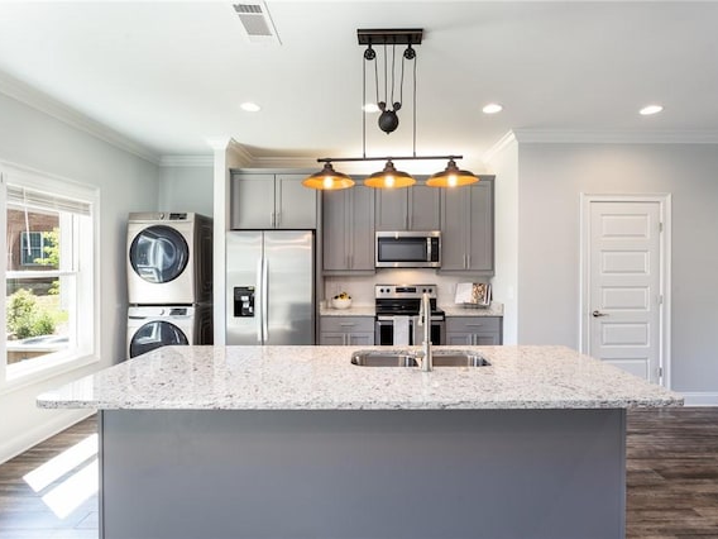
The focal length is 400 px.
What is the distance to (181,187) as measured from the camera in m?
4.64

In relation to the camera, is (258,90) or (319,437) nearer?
(319,437)

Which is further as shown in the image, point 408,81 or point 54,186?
point 54,186

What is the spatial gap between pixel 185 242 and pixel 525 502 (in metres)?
3.48

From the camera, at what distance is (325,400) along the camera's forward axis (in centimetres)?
139

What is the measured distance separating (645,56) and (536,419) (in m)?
2.18

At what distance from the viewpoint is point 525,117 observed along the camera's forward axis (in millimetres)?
3226

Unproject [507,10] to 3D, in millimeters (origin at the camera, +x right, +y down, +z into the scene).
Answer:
(715, -1242, 1912)

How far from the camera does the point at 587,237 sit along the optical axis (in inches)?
140

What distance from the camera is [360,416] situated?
5.20 feet

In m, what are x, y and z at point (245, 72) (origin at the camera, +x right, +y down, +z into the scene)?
(-0.71, -1.24, 2.57)

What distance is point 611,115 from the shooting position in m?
3.17

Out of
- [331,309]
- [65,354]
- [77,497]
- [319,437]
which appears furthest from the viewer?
[331,309]

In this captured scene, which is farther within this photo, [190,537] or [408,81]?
[408,81]

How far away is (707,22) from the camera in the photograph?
1.95 m

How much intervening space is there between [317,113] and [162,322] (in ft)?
7.98

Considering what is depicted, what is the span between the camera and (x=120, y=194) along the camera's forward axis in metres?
4.01

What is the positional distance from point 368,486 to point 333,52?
2.22 m

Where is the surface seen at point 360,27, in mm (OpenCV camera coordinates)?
(11, -1236, 2055)

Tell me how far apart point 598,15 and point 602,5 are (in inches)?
2.9

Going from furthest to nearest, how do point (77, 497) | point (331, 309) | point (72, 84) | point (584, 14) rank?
point (331, 309) → point (72, 84) → point (77, 497) → point (584, 14)

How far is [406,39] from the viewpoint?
2112 mm

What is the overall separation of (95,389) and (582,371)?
194cm
